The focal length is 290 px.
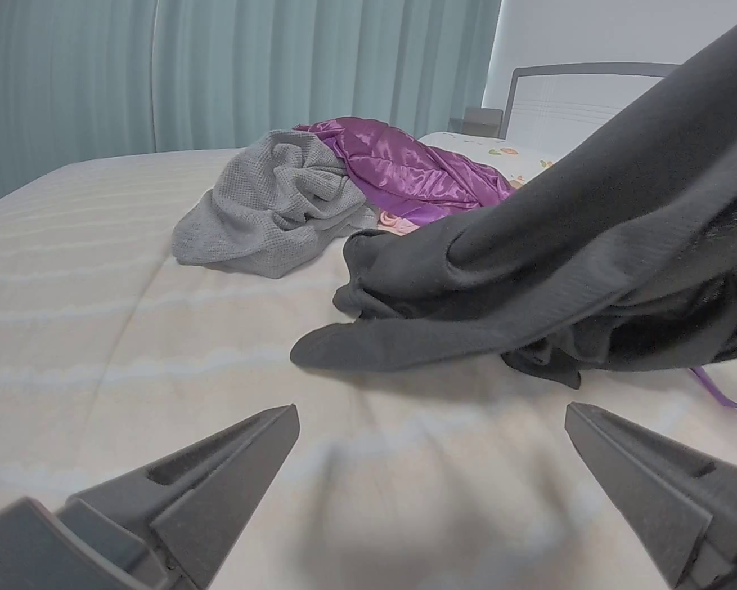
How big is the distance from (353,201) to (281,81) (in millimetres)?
1269

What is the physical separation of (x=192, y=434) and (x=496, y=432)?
6.41 inches

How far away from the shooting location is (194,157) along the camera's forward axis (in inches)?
33.43

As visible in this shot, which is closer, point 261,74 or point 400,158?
point 400,158

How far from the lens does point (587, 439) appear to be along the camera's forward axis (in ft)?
0.214

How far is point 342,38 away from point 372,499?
160.1 cm

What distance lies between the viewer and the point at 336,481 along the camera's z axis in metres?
0.127

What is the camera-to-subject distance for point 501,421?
14.9 cm

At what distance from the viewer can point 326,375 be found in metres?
0.180

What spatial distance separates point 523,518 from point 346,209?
0.325 m

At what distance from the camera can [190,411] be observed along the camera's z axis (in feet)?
0.499

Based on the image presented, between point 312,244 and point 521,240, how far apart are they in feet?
0.715

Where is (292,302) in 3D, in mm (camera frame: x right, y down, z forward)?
(-62, 6, 240)

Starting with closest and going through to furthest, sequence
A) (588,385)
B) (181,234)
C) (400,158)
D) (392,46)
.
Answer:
(588,385)
(181,234)
(400,158)
(392,46)

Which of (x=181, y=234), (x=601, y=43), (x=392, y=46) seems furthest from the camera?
(x=392, y=46)

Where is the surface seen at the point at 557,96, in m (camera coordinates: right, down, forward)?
(0.662, -0.729, 0.768)

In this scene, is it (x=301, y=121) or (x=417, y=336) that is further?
(x=301, y=121)

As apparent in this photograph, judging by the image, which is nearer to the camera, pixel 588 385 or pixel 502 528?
pixel 502 528

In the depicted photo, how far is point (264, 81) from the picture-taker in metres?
1.154

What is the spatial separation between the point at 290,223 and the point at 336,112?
51.28 inches

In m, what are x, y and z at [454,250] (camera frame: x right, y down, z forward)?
(0.038, -0.020, 0.126)

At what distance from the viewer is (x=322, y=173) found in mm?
308

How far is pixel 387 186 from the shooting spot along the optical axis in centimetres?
36.5
